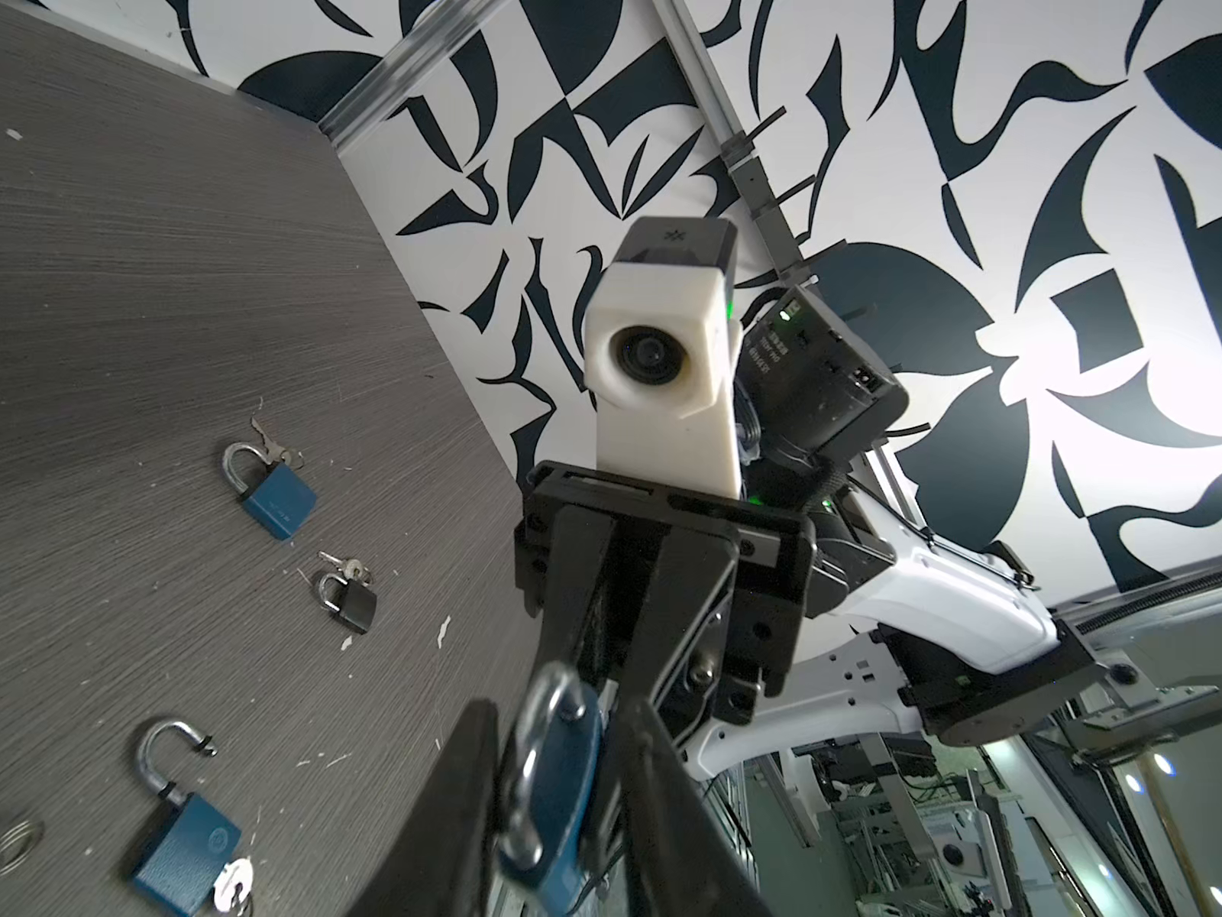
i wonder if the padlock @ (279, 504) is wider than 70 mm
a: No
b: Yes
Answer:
a: No
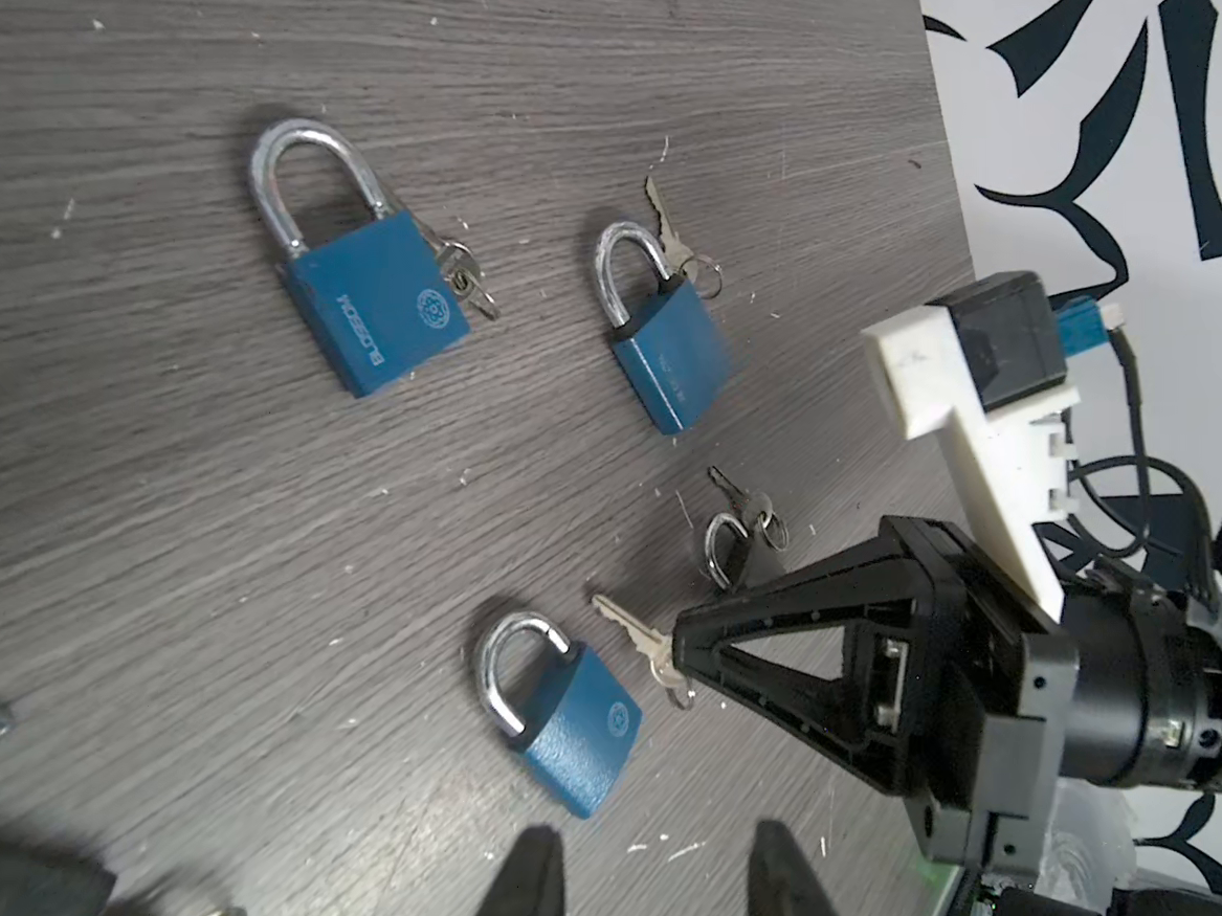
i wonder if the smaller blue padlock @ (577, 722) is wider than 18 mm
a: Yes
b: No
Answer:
a: Yes
